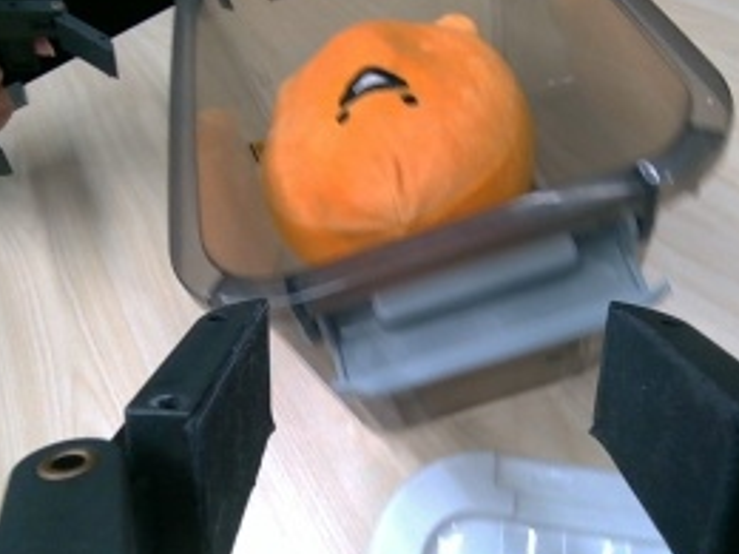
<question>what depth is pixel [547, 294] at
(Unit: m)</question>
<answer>0.170 metres</answer>
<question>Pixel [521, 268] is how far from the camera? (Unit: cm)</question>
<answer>17.0 centimetres</answer>
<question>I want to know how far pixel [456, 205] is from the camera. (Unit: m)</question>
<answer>0.226 metres</answer>
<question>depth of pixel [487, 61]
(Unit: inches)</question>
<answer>10.4 inches</answer>
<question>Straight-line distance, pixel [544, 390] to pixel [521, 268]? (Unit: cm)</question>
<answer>11.3 centimetres</answer>
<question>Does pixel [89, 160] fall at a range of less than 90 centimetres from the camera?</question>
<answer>Yes</answer>
